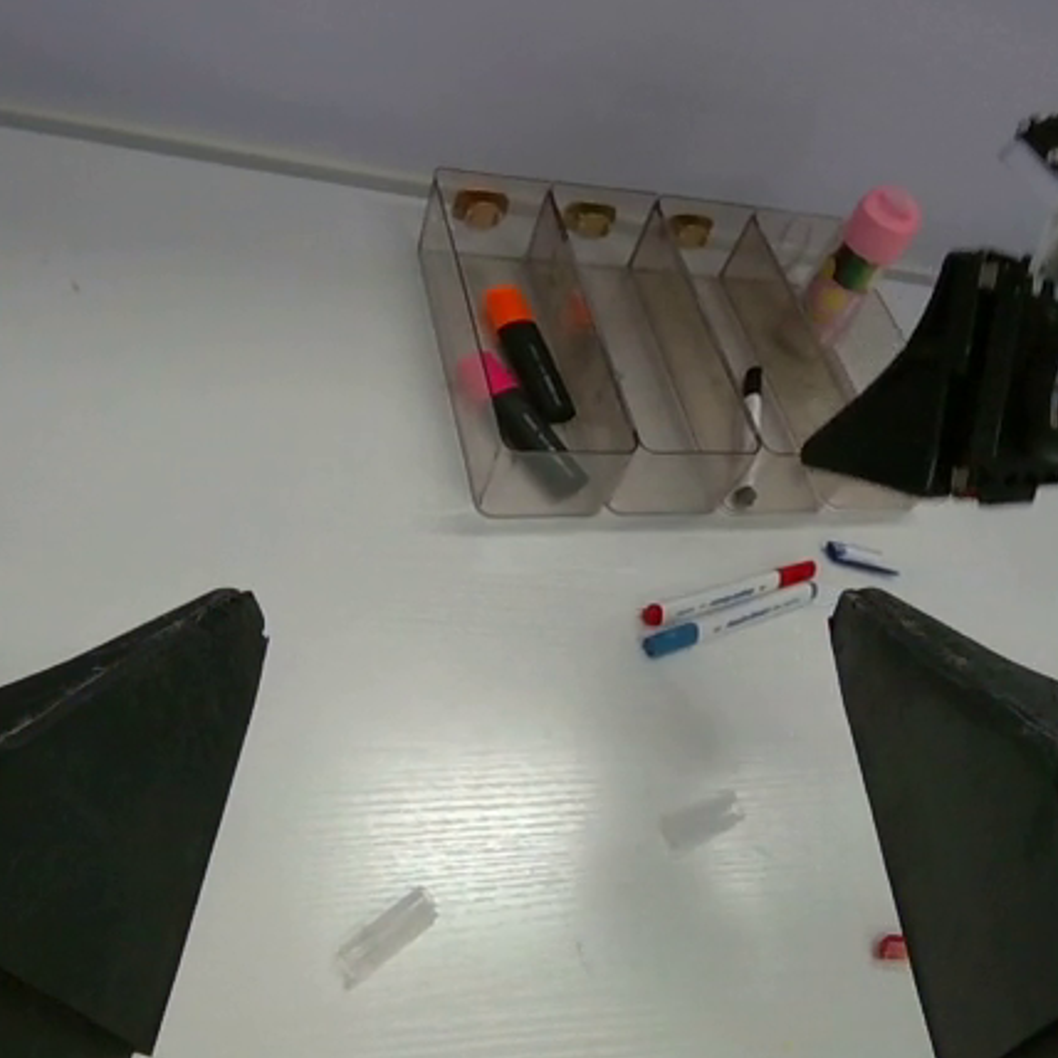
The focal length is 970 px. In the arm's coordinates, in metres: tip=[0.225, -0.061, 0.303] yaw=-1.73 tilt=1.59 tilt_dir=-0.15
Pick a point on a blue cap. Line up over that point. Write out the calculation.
Blue cap: at (666, 641)
Spot straight below the gripper: (335, 1021)
Gap right in the image ≈ 0.144 m
Gap up in the image ≈ 0.191 m
Image right, in the arm's axes = (cos(yaw), sin(yaw)) = (cos(-1.73), sin(-1.73)) = (-0.159, -0.987)
Image up, in the arm's axes = (-sin(yaw), cos(yaw)) = (0.987, -0.159)
Move = gap right × image right + gap up × image up = 0.144 × (-0.159, -0.987) + 0.191 × (0.987, -0.159) = (0.166, -0.172) m
Target = tip + move = (0.225, -0.061) + (0.166, -0.172) = (0.391, -0.233) m
Distance to move = √(0.166² + (-0.172)²) = 0.239 m
Lined up to begin with (within 0.02 m)? 0.239 ≥ 0.02, so no
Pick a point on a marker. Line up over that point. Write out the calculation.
Marker: at (737, 592)
Spot straight below the gripper: (335, 1021)
Gap right in the image ≈ 0.192 m
Gap up in the image ≈ 0.235 m
Image right, in the arm's axes = (cos(yaw), sin(yaw)) = (cos(-1.73), sin(-1.73)) = (-0.159, -0.987)
Image up, in the arm's axes = (-sin(yaw), cos(yaw)) = (0.987, -0.159)
Move = gap right × image right + gap up × image up = 0.192 × (-0.159, -0.987) + 0.235 × (0.987, -0.159) = (0.201, -0.227) m
Target = tip + move = (0.225, -0.061) + (0.201, -0.227) = (0.426, -0.288) m
Distance to move = √(0.201² + (-0.227)²) = 0.303 m
Lined up to begin with (within 0.02 m)? 0.303 ≥ 0.02, so no
